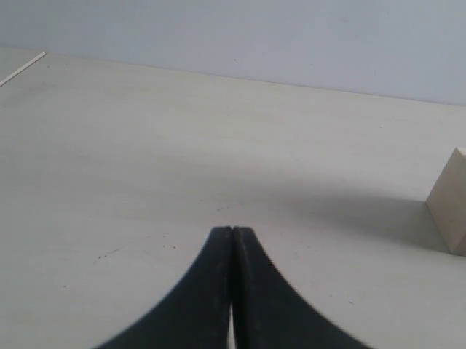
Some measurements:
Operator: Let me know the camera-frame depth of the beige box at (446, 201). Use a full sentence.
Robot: In this image, the depth of the beige box at (446, 201) is roughly 38.7cm.
